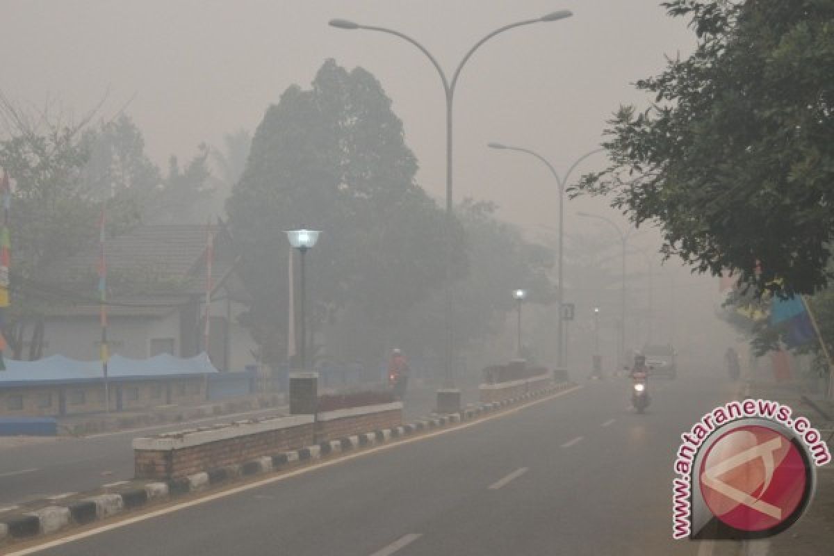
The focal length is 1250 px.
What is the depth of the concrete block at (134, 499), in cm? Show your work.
Opposite edges: (123, 501), (147, 494)
True size ≈ 27.2 cm
Size in pixels = sqrt((147 - 123)^2 + (501 - 494)^2) = 25 px
Distance from the camera = focal length * true size / size in pixels = 1250 * 27.2 / 25 = 1360.0 cm
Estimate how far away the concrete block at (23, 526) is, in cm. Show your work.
Opposite edges: (6, 524), (40, 524)
True size ≈ 30.8 cm
Size in pixels = 40 - 6 = 34 px
Distance from the camera = focal length * true size / size in pixels = 1250 * 30.8 / 34 = 1132.4 cm
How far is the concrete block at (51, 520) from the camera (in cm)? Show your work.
Opposite edges: (37, 515), (70, 515)
True size ≈ 31.9 cm
Size in pixels = 70 - 37 = 33 px
Distance from the camera = focal length * true size / size in pixels = 1250 * 31.9 / 33 = 1208.3 cm
